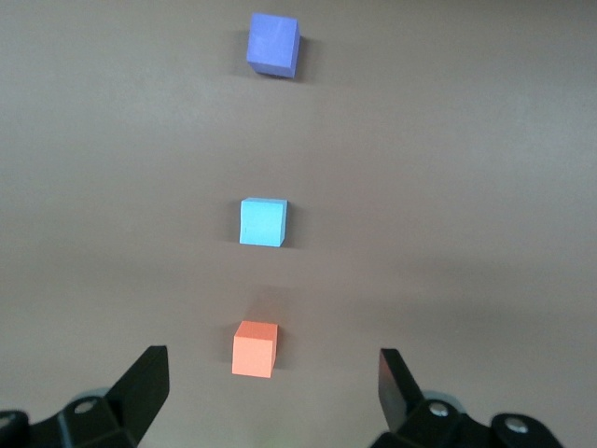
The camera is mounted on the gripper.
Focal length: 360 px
The estimated depth of the surface at (309, 347) from the camera is 23.9 inches.
The distance between the lens and the surface at (542, 330) is 22.8 inches.
Between the surface at (92, 256) and the surface at (119, 404), the greater distance from the camera belongs to the surface at (92, 256).
The distance between the camera and the surface at (432, 424) comes out to 3.9 inches.
The surface at (432, 424) and the surface at (92, 256) are 24.9 inches apart.
The distance between the lens and the surface at (579, 43) is 19.8 inches.
